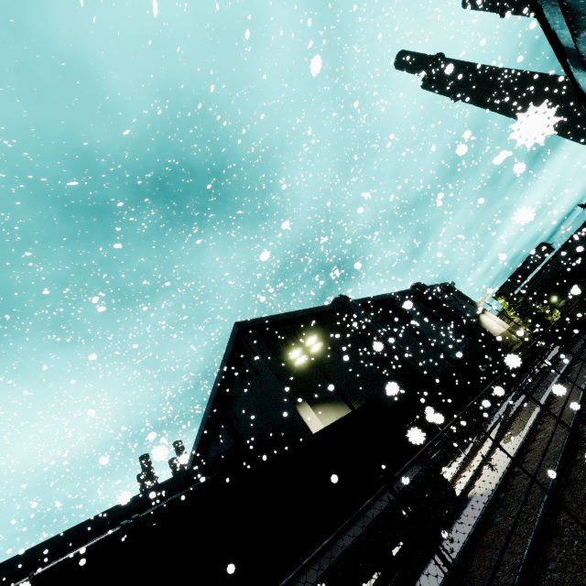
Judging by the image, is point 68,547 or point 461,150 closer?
point 461,150

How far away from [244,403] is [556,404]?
803 inches

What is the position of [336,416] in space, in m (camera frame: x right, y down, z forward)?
(2.99, 8.46, 20.12)

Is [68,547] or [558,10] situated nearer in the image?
[558,10]

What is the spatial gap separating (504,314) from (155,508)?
47.5m

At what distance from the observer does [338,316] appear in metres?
29.2

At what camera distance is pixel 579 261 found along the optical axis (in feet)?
38.2

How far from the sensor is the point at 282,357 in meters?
22.7

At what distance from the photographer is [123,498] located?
11.5 ft

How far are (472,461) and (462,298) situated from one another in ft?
129

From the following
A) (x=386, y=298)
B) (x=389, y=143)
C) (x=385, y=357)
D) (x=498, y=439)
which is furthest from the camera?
(x=386, y=298)

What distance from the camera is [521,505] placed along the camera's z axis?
11.1 ft

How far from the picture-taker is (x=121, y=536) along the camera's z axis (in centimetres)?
1784

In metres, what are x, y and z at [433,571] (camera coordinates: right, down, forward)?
(3.30, 6.54, 6.88)

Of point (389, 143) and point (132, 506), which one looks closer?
point (389, 143)

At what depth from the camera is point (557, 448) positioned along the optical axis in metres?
7.46

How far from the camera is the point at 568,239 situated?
40156 millimetres

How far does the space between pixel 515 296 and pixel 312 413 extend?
39.9 meters

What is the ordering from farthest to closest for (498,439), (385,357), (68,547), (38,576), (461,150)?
(385,357), (68,547), (38,576), (498,439), (461,150)

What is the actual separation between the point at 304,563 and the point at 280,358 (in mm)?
20586

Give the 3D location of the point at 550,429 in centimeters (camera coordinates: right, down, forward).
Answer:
(801, 425, 910)

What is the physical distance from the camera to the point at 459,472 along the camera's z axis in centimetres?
1332

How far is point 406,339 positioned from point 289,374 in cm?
1591
